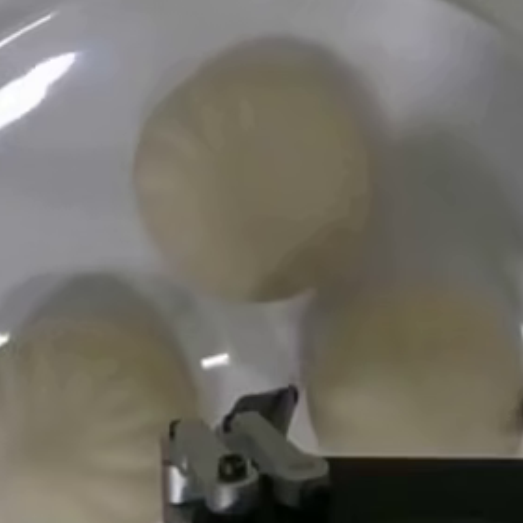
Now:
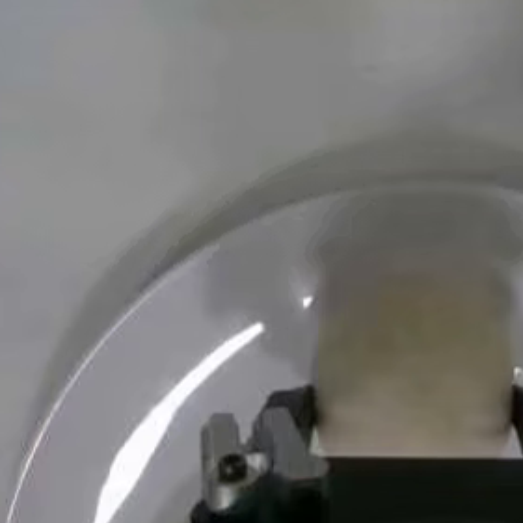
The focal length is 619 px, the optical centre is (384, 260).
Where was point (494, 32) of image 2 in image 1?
out of view
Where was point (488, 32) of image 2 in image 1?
out of view
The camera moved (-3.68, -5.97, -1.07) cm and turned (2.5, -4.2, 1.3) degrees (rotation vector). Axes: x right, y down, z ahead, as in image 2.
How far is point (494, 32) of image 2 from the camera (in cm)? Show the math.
Same point in image 1: out of view, so can't triangulate
Estimated depth ≈ 25.0 cm
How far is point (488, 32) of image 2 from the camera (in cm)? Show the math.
Same point in image 1: out of view, so can't triangulate
Estimated depth ≈ 25.0 cm
